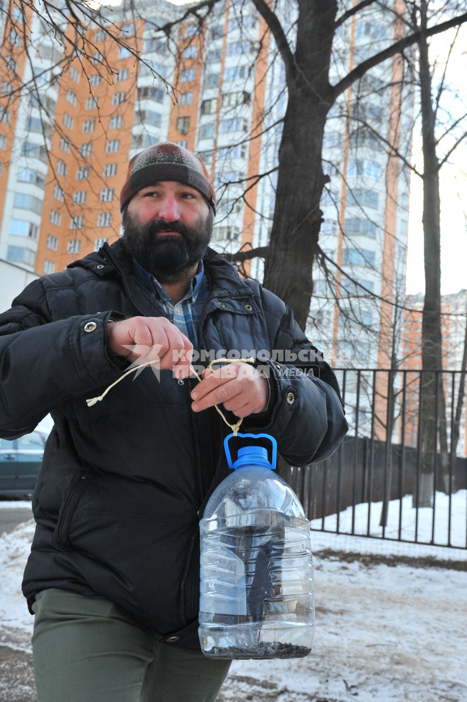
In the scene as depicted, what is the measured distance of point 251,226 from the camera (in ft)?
27.7

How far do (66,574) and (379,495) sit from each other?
11.2 metres

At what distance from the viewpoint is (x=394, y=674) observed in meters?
4.10

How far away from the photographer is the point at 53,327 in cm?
166

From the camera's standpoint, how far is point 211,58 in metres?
10.3

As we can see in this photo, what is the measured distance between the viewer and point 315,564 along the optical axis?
268 inches

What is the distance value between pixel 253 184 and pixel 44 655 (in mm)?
6176

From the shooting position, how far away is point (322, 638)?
4751 millimetres

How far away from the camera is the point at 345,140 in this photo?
9.32 m

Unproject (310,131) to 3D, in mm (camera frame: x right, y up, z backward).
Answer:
(704, 2010, -5909)

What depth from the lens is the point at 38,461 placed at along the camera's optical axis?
14742 millimetres

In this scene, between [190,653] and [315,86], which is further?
[315,86]

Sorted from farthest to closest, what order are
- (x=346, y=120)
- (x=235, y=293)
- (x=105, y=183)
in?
(x=346, y=120) → (x=105, y=183) → (x=235, y=293)

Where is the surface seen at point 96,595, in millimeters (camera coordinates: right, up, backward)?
(-358, -638, -1664)

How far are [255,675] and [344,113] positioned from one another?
669cm

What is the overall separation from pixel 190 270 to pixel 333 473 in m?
7.83

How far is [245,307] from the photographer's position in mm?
2168

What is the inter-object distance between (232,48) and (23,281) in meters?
12.4

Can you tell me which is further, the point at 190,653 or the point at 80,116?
the point at 80,116

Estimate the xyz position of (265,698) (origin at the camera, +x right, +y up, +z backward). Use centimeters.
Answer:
(19, -209, -383)

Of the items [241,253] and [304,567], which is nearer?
[304,567]

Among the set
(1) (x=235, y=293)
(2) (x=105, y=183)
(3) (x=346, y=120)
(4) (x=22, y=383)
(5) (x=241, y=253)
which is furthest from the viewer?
(3) (x=346, y=120)

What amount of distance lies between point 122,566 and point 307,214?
4.49 metres
